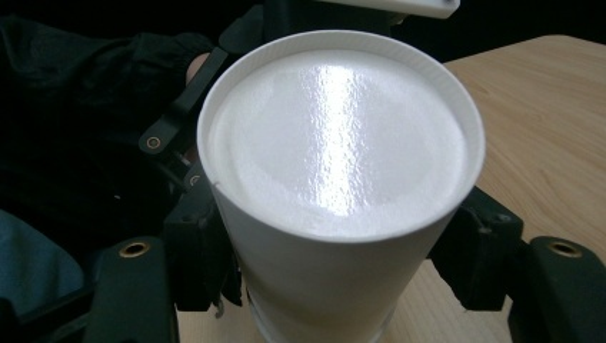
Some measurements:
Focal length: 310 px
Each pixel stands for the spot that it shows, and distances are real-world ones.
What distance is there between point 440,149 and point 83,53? 358 mm
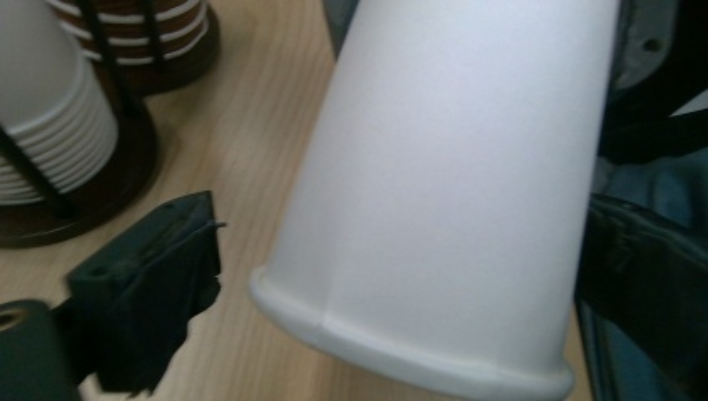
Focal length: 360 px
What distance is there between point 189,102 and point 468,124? 215 mm
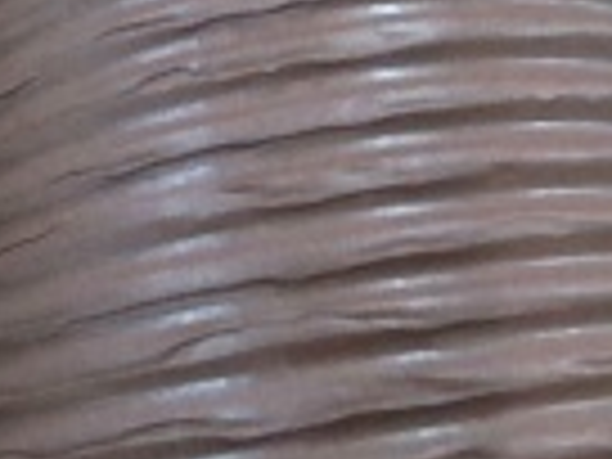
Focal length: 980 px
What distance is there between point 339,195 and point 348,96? 6 mm
